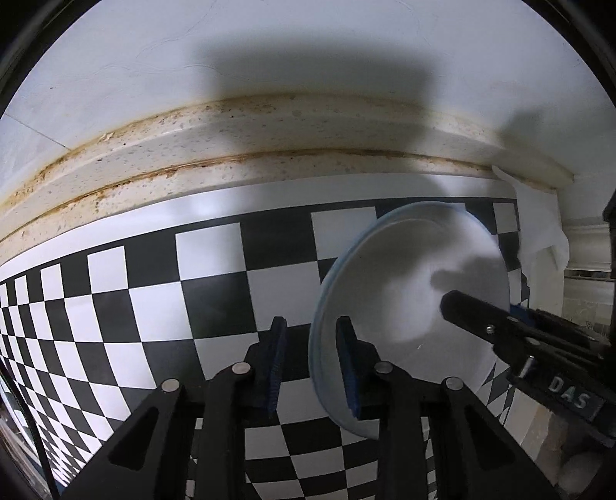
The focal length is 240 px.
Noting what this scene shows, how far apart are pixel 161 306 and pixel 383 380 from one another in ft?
0.465

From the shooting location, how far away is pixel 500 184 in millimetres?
169

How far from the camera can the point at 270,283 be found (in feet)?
0.474

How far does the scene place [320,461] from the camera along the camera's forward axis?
0.499 feet

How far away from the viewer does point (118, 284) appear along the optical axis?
0.422ft

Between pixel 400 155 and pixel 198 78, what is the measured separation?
5.64 inches

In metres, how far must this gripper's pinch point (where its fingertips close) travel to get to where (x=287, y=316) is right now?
0.022

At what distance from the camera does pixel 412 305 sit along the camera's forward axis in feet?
0.470

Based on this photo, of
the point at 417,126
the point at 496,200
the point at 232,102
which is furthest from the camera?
the point at 496,200

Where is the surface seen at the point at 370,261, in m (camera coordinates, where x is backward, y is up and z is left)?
(-0.134, 0.000, -0.035)

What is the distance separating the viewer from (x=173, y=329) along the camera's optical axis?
5.35 inches

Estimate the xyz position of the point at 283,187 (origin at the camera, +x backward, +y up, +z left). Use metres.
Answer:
(-0.144, 0.047, 0.017)

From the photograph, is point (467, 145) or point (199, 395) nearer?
point (199, 395)

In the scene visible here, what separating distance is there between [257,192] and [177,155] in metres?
0.060

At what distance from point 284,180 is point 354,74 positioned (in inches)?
3.15

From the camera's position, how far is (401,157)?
15.4cm

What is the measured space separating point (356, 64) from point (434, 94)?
0.178 feet

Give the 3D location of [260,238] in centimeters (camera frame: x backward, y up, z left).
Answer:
(-14.3, 1.5, 3.1)

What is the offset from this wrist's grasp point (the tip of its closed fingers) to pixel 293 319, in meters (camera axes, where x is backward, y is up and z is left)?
(-0.016, -0.002, 0.011)

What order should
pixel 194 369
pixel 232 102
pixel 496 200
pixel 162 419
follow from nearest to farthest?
pixel 162 419
pixel 232 102
pixel 194 369
pixel 496 200

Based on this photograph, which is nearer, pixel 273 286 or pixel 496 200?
pixel 273 286

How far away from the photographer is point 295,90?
96 mm

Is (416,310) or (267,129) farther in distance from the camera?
(416,310)

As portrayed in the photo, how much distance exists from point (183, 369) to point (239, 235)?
0.340ft

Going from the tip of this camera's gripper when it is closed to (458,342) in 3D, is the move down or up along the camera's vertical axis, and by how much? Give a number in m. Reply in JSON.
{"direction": "down", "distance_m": 0.020}

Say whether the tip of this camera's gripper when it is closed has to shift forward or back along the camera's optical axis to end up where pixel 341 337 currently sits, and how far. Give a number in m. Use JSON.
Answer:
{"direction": "back", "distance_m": 0.032}

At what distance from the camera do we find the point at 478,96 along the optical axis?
0.286ft
